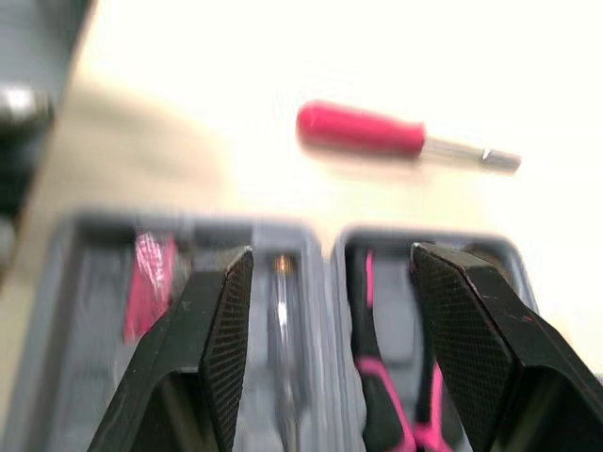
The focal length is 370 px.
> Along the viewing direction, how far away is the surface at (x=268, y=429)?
154 millimeters
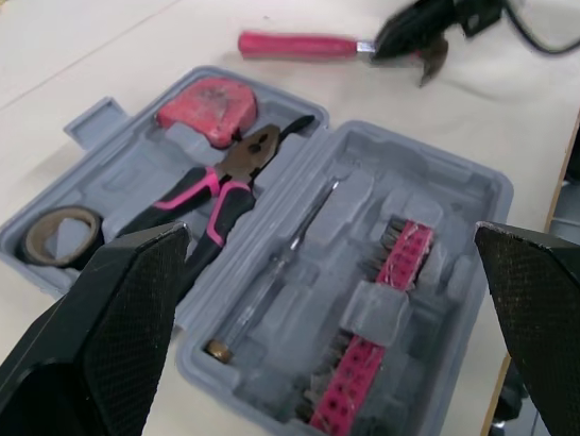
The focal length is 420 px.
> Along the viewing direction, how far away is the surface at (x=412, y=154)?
275 millimeters
